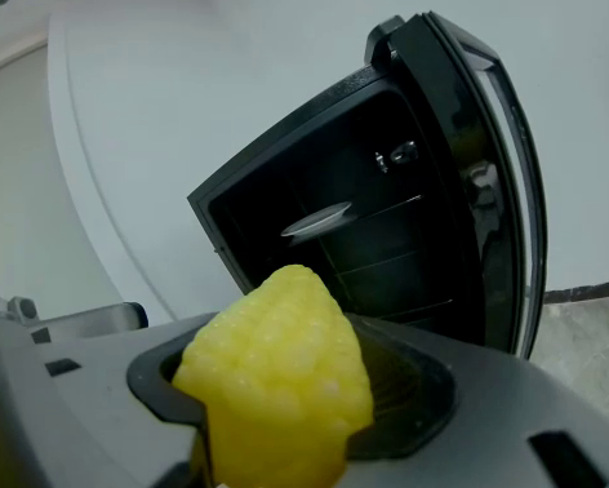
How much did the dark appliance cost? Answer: I can't tell its price from the photo.
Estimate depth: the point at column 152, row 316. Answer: The camera is 543 mm from the point at column 152, row 316.
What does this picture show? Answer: A gripper holds a yellow piece of corn in front of an open, dark microwave-like appliance with a white plate inside, seen at a tilt.
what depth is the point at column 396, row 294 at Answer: About 610 mm.
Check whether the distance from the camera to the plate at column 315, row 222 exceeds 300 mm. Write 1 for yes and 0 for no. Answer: 1
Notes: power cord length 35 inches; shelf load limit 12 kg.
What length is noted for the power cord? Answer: 35 inches
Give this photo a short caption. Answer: Gripper holding corn near an open microwave
